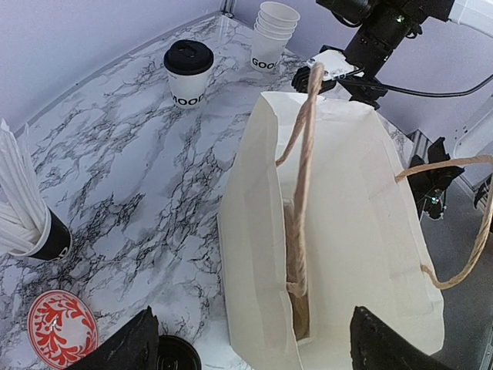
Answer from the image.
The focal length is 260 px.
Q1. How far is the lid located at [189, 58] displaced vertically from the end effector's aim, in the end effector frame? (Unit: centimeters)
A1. 12.6 centimeters up.

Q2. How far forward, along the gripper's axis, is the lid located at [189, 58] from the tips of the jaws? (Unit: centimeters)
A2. ~39.2 centimeters.

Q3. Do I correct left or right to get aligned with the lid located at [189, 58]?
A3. Left.

